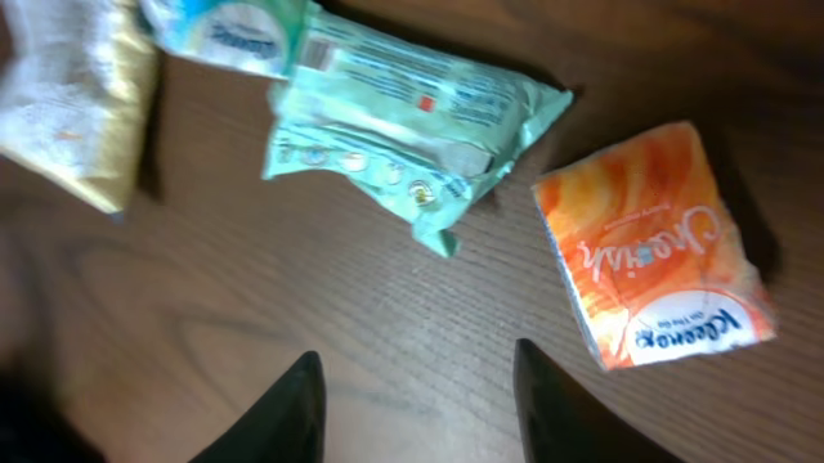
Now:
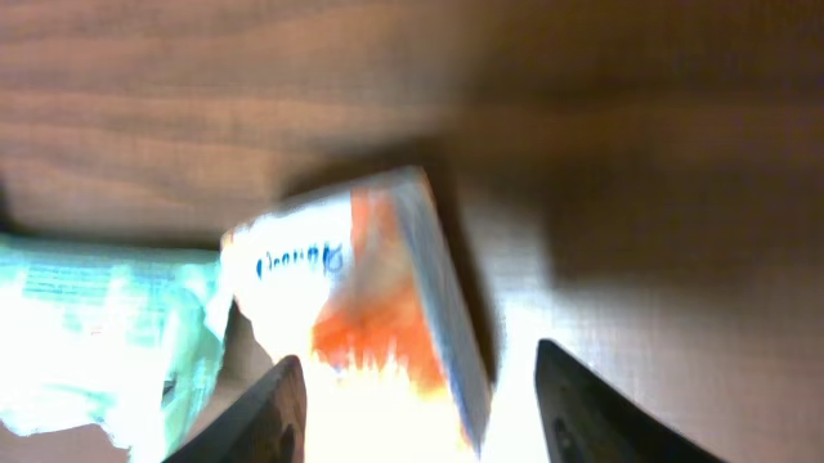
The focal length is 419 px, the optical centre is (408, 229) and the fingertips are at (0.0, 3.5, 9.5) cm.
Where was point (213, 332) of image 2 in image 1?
[524, 135]
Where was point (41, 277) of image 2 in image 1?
[379, 42]
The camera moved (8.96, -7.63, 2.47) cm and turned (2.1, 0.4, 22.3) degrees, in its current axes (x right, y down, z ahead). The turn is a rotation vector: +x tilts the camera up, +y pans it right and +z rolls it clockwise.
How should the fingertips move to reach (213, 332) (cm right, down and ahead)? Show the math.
Match in image 1: (524, 135)
Lens distortion: small
Corrected for the turn = (524, 135) rotated by (-2.1, -0.4, -22.3) degrees = (479, 115)
Disparity in x = 479 − 213 = 266 px
Pixels from centre = 479 − 408 = 71 px
Depth = (focal length × move right − pixels from centre × move ahead) ÷ disparity = (419 × 8.96 − 71 × 2.47) ÷ 266 = (3754.24 − 175.37) ÷ 266 = 3578.87 ÷ 266 = 13.5 cm
Right of the camera = (x − centre x) × depth ÷ focal length = (213 − 408) × 13.5 ÷ 419 = -6.3 cm
Down from the camera = (y − centre y) × depth ÷ focal length = (332 − 229) × 13.5 ÷ 419 = 3.3 cm
From the fingertips = (right, down, depth) − fingertips = (-6.3, 3.3, 13.5) − (0.0, 3.5, 9.5) = (-6.3, -0.2, 4.0) cm
Is that point where the fingertips would close? no
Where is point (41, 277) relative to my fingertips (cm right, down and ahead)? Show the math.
Match in image 1: (379, 42)
Lens distortion: small
Corrected for the turn = (379, 42) rotated by (-2.1, -0.4, -22.3) degrees = (312, 85)
Disparity in x = 312 − 41 = 271 px
Pixels from centre = 312 − 408 = -96 px
Depth = (focal length × move right − pixels from centre × move ahead) ÷ disparity = (419 × 8.96 − (-96) × 2.47) ÷ 271 = (3754.24 − (-237.12)) ÷ 271 = 3991.36 ÷ 271 = 14.7 cm
Right of the camera = (x − centre x) × depth ÷ focal length = (41 − 408) × 14.7 ÷ 419 = -12.9 cm
Down from the camera = (y − centre y) × depth ÷ focal length = (277 − 229) × 14.7 ÷ 419 = 1.7 cm
From the fingertips = (right, down, depth) − fingertips = (-12.9, 1.7, 14.7) − (0.0, 3.5, 9.5) = (-12.9, -1.8, 5.2) cm
Is that point where the fingertips would close? no
